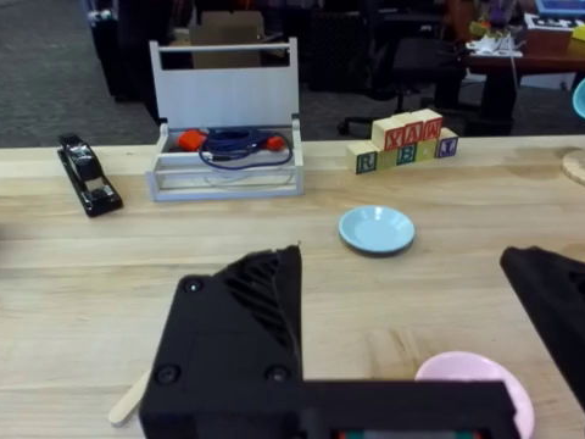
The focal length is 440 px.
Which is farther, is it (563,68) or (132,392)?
(563,68)

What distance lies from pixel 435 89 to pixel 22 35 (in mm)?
4344

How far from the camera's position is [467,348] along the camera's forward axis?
0.35m

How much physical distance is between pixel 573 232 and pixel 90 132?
286.3cm

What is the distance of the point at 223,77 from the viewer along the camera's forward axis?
22.55 inches

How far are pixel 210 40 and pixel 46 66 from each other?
73.53 inches

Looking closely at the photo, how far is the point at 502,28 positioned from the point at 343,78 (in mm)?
1816

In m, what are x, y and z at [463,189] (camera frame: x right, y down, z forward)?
(0.212, -0.037, 0.544)

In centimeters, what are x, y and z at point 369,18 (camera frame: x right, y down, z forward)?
(35.6, -91.7, 203.3)

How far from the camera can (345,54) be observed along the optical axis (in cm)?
299.8

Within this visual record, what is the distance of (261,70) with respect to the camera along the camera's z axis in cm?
57.0

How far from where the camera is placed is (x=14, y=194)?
561 mm

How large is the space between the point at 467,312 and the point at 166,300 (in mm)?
268

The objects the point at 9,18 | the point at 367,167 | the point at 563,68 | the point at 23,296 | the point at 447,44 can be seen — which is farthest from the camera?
the point at 9,18

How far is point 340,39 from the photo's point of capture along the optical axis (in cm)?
293.6

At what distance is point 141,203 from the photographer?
53.8 cm

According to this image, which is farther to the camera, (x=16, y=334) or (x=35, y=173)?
(x=35, y=173)

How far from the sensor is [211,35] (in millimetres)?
2908

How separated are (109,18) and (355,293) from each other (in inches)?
117.79

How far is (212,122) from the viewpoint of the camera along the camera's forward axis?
0.59 m

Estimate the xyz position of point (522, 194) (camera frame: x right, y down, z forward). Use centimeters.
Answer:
(27.8, -3.0, 53.1)

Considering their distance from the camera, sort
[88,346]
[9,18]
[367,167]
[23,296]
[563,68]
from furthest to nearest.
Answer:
[9,18] > [563,68] > [367,167] > [23,296] > [88,346]

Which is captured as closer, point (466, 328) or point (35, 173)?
point (466, 328)
